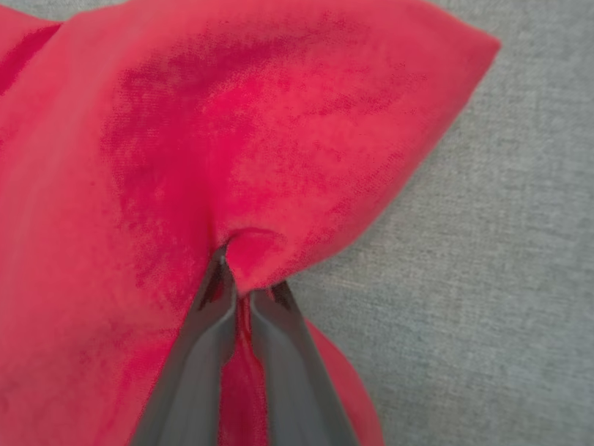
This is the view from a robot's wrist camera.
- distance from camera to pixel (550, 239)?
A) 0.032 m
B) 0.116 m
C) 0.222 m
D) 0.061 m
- B)
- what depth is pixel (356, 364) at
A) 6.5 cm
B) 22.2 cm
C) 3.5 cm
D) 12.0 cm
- D)
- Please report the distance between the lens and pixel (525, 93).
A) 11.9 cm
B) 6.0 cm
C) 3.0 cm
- A)
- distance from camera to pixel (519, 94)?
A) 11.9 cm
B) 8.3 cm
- A)
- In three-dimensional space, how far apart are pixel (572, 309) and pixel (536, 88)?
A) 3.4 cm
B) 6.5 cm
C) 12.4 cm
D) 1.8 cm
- B)
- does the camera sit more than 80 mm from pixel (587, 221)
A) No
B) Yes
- B)
